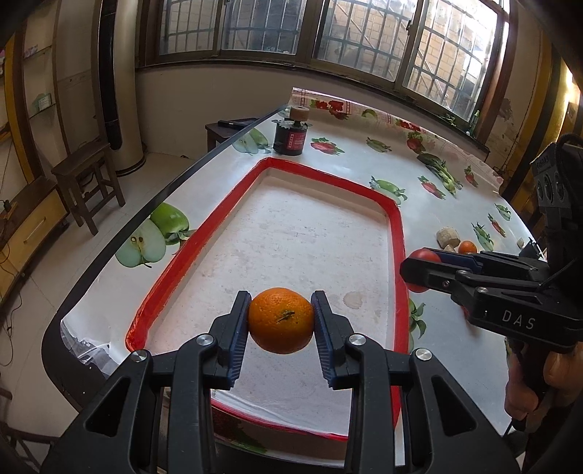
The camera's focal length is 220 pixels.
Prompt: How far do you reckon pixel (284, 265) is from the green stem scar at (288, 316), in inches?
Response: 4.9 inches

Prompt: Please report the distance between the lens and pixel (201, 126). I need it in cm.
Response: 152.3 centimetres

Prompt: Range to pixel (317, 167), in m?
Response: 0.383 metres

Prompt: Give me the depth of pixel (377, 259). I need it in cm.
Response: 24.9 centimetres

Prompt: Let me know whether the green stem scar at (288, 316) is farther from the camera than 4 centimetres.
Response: Yes

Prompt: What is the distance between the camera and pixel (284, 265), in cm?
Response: 22.4 centimetres

